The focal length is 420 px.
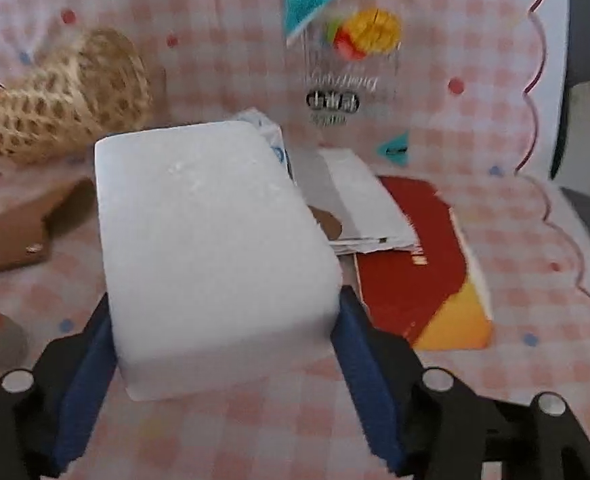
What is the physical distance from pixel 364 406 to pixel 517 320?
0.173 m

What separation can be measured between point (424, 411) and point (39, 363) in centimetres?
8.3

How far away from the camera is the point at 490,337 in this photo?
20.9 centimetres

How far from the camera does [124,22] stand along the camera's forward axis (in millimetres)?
280

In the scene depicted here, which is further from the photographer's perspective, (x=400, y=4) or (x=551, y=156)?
(x=551, y=156)

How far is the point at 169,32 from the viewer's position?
297 millimetres

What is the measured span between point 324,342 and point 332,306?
0.013 metres

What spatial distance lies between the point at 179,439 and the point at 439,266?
16.8 centimetres

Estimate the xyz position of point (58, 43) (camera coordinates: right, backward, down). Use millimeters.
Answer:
(-204, -295, -172)

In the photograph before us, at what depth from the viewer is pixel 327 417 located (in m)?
0.171

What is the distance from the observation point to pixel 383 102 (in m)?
0.323

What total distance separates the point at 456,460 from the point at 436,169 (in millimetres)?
312

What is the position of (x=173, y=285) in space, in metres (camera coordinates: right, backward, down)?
(-0.032, -0.106, 0.012)

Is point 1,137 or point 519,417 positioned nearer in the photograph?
point 519,417

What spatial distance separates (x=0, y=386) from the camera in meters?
0.066

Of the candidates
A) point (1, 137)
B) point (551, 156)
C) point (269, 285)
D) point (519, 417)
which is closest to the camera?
point (519, 417)

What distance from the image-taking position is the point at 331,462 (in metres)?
0.156

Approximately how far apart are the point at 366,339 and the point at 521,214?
260mm

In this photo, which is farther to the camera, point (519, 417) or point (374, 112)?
point (374, 112)

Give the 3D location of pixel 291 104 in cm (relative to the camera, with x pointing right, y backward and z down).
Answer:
(-0.1, -33.4, -11.2)

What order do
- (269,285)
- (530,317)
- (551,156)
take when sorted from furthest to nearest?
(551,156) → (530,317) → (269,285)

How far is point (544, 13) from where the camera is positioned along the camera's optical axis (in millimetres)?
268

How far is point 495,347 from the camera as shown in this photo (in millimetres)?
205
